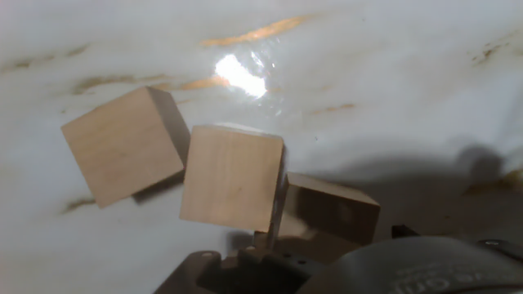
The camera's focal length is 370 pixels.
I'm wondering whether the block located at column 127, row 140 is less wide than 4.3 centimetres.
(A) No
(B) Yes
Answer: A
